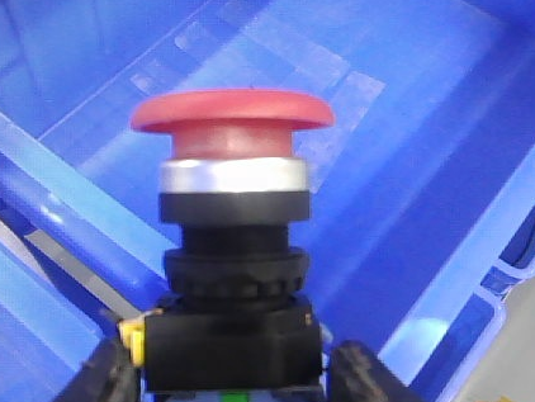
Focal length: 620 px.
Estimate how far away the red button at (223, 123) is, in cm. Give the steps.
Real span ≈ 3.7 cm
Edge pixels: (131, 123), (332, 123)
Span in the image = 332 − 131 = 201 px
Distance = focal length × real span / span in the image = 620 × 3.7 / 201 = 11.4 cm
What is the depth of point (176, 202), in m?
0.11
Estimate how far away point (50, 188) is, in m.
0.27
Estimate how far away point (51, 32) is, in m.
0.42
